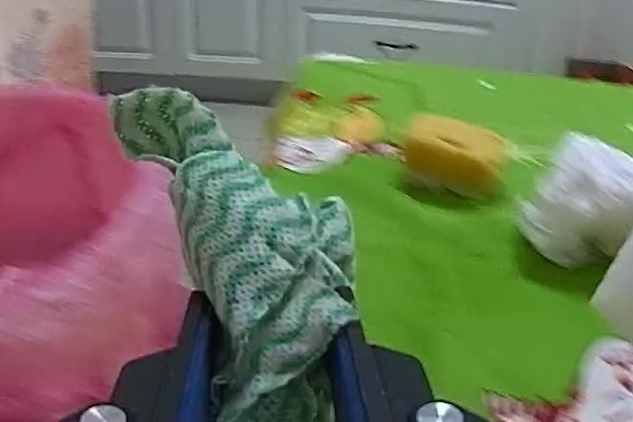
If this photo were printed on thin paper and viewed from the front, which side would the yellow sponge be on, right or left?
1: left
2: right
2
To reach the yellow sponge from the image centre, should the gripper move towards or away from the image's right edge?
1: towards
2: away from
1
